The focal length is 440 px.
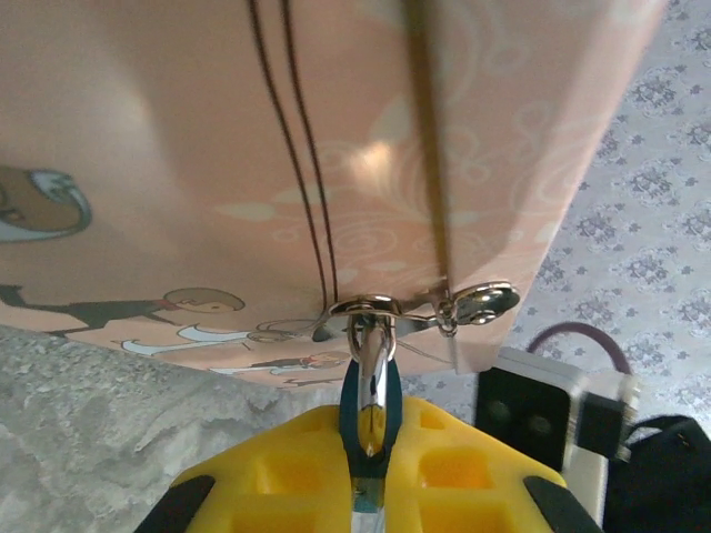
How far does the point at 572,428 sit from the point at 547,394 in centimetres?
1.7

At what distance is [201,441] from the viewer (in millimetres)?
182

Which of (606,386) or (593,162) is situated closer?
(606,386)

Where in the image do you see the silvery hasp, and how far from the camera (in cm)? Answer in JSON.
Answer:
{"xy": [383, 305], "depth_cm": 8.2}

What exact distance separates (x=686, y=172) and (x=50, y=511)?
2.306ft

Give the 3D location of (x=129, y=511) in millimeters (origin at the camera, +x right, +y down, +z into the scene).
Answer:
(-76, 81, 142)

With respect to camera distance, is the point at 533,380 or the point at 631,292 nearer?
the point at 533,380

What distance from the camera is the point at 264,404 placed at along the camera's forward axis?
0.243 meters

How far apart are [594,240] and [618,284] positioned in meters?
0.069

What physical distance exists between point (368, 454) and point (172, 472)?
12.5cm

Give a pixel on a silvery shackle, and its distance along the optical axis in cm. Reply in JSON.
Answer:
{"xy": [369, 405], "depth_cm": 7.5}

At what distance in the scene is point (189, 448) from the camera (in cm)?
17.4

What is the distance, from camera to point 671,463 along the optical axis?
21.9 centimetres

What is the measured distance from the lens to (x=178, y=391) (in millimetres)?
168

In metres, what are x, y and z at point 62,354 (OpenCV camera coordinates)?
(-0.082, 0.024, 0.118)

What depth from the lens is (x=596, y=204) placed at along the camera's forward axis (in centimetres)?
59.1

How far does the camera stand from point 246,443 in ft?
0.237

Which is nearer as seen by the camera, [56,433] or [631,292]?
[56,433]

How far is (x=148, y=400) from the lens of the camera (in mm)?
151
